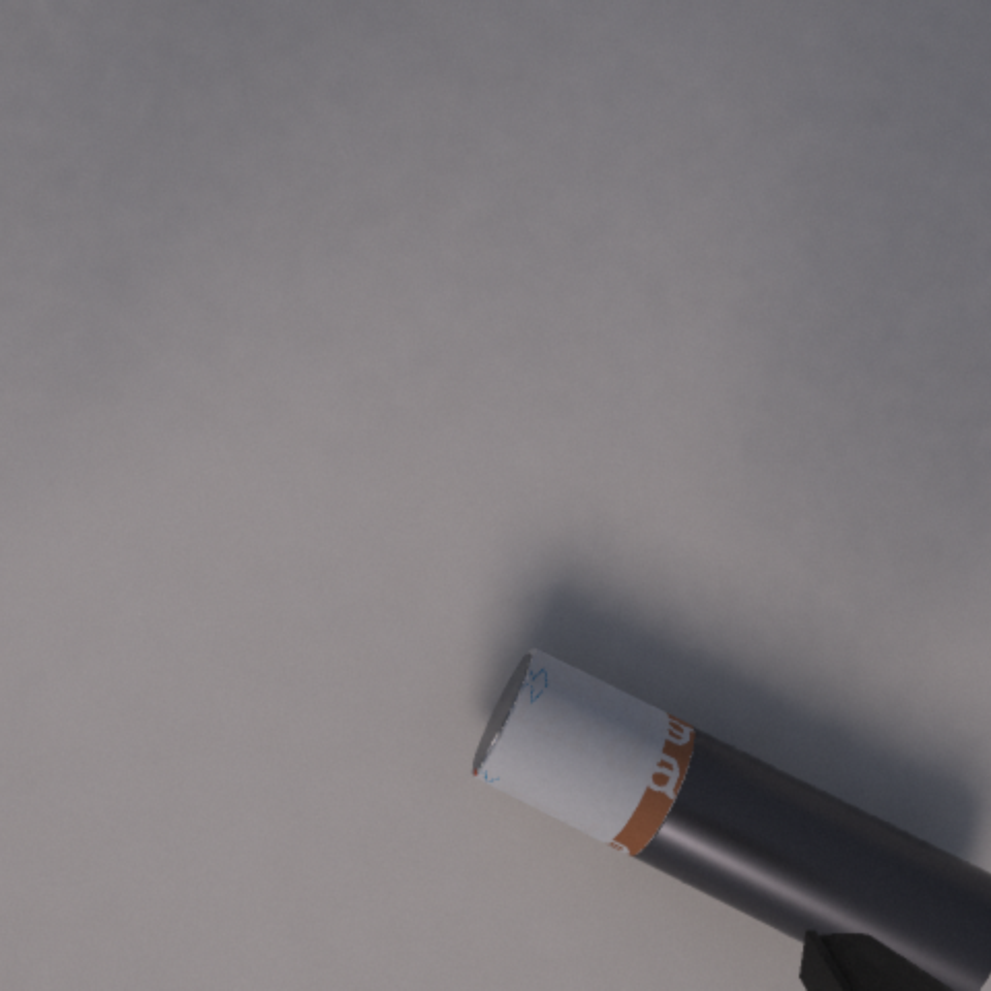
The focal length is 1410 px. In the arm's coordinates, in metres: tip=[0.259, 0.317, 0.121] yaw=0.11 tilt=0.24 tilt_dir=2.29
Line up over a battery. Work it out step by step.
Battery: at (736, 824)
Spot straight below the gripper: (307, 800)
Offset right in the picture ≈ 0.042 m
Offset up in the picture ≈ 0.004 m
Picture right, in the arm's axes = (cos(yaw), sin(yaw)) = (cos(0.11), sin(0.11)) = (0.994, 0.110)
Picture up, in the arm's axes = (-sin(yaw), cos(yaw)) = (-0.110, 0.994)
Move = offset right · picture right + offset up · picture up = 0.042 · (0.994, 0.110) + 0.004 · (-0.110, 0.994) = (0.041, 0.009) m
Target = tip + move = (0.259, 0.317) + (0.041, 0.009) = (0.300, 0.326) m
Length of the move = √(0.041² + 0.009²) = 0.042 m
Already lined up (within 0.02 m)? 0.042 ≥ 0.02, so no
